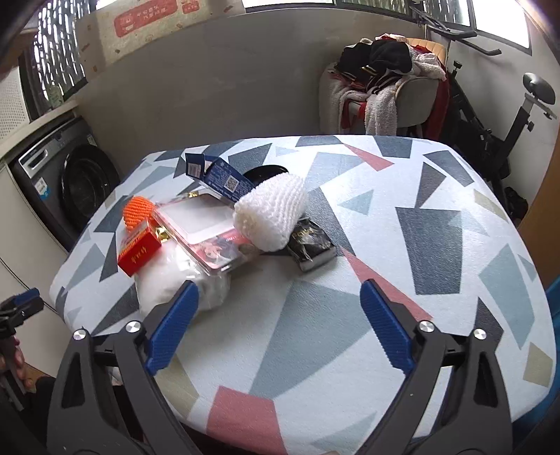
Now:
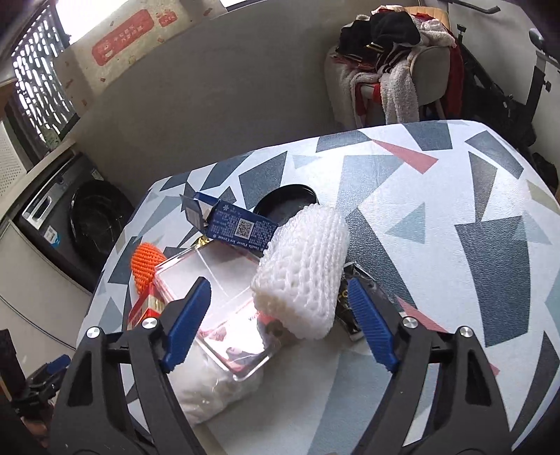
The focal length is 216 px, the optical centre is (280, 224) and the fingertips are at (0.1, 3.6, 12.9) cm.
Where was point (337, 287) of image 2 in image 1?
[292, 218]
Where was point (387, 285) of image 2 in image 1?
[333, 236]
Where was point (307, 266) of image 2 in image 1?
[276, 201]
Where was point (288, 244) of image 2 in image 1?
[264, 187]
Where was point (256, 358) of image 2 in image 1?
[228, 262]
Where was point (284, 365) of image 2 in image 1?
[246, 287]
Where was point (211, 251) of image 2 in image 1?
[201, 200]
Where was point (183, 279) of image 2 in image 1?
[177, 213]
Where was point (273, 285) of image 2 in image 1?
[250, 204]
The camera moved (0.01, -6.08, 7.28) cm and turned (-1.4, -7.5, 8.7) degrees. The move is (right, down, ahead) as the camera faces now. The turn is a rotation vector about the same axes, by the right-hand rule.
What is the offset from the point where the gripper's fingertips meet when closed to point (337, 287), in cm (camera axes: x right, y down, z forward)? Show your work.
Same point in image 1: (292, 218)
Lens distortion: small
Corrected for the turn = (292, 218) rotated by (1.4, 7.5, -8.7) degrees = (319, 209)
Parallax in y = 209 - 287 = -78 px
Pixels from centre = 209 - 224 = -15 px
Depth = (focal length * move down - pixels from centre * move ahead) / parallax = (216 * (-6.08) - (-15) * 7.28) / (-78) = (-1313.28 - (-109.2)) / (-78) = -1204.08 / (-78) = 15.4 cm
Right of the camera ≈ 4.3 cm
Down from the camera ≈ 4.8 cm
From the fingertips = (right, down, depth) - fingertips = (4.3, 4.8, 15.4) - (0.1, 3.6, 12.9) = (4.2, 1.2, 2.5) cm
Would closing now pinch that exact spot? no
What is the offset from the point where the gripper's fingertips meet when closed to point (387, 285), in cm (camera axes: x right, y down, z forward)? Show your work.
Same point in image 1: (333, 236)
Lens distortion: too large to triangulate
Estimated depth ≈ 18.2 cm
Right of the camera ≈ 10.3 cm
Down from the camera ≈ 5.9 cm
From the fingertips = (right, down, depth) - fingertips = (10.3, 5.9, 18.2) - (0.1, 3.6, 12.9) = (10.2, 2.3, 5.3) cm
Would closing now pinch that exact spot? no
